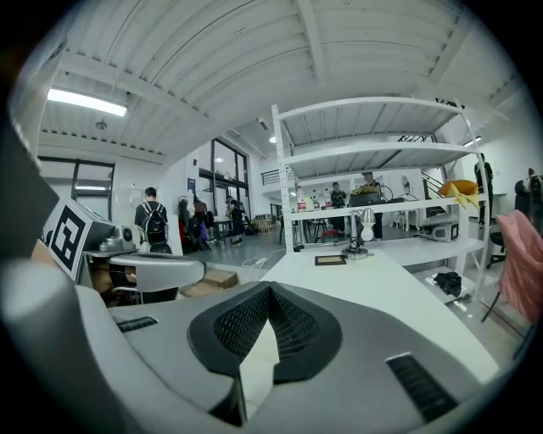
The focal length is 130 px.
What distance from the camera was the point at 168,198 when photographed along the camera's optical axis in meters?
2.698

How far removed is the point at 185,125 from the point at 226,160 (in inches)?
145.75

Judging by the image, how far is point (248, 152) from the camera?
608.4cm

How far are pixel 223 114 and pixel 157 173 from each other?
88.91 inches

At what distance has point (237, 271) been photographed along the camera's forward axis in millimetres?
1826

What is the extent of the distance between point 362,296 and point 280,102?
215.9 cm

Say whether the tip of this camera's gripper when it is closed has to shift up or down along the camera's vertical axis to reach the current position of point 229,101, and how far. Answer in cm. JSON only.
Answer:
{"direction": "up", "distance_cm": 181.2}

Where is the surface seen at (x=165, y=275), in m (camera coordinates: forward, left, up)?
(0.101, 0.108, -0.060)

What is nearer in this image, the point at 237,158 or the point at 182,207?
the point at 182,207

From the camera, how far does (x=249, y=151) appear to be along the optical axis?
6168 millimetres

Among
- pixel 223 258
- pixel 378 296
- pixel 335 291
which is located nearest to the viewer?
pixel 378 296

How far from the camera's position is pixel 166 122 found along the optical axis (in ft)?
5.120

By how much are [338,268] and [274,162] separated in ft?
23.251

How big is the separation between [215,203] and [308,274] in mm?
4545

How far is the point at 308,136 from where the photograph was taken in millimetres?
1215

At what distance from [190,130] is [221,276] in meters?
2.570

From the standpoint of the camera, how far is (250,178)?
6.197 meters

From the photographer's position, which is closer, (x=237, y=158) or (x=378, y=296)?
(x=378, y=296)

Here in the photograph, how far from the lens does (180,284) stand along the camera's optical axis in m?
0.110

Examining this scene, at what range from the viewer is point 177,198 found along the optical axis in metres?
2.933

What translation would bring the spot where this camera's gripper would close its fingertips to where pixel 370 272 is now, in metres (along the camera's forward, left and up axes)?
(0.302, -0.392, -0.167)

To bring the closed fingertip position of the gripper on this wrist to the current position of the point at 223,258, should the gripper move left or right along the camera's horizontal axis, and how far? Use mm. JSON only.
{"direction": "left", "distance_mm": 919}

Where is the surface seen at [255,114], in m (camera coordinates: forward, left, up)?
(1.586, 0.242, 1.513)

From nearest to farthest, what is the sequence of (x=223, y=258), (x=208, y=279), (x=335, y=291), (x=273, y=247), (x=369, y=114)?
1. (x=335, y=291)
2. (x=369, y=114)
3. (x=208, y=279)
4. (x=223, y=258)
5. (x=273, y=247)

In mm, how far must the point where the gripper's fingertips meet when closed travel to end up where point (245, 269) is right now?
1866

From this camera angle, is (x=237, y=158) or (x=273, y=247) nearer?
(x=273, y=247)

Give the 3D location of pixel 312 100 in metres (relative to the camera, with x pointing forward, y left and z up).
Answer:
(1.396, -0.569, 1.640)
